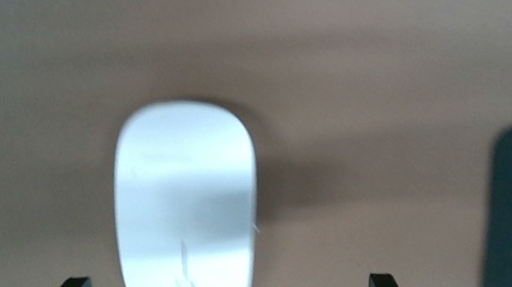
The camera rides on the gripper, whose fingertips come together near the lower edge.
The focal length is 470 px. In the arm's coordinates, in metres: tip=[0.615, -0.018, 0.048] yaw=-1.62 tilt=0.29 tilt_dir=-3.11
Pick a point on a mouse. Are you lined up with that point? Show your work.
Mouse: at (186, 225)
Going straight down, the gripper lands at: (235, 214)
Error right in the picture ≈ -0.022 m
Error up in the picture ≈ -0.004 m
Picture right, in the arm's axes = (cos(yaw), sin(yaw)) = (cos(-1.62), sin(-1.62)) = (-0.049, -0.999)
Picture up, in the arm's axes = (-sin(yaw), cos(yaw)) = (0.999, -0.049)
Move = error right × picture right + error up × picture up = -0.022 × (-0.049, -0.999) + (-0.004) × (0.999, -0.049) = (-0.003, 0.022) m
Goal = tip + move = (0.615, -0.018) + (-0.003, 0.022) = (0.612, 0.004) m
Length of the move = √((-0.003)² + 0.022²) = 0.022 m
Lined up (within 0.02 m)? 0.022 ≥ 0.02, so no
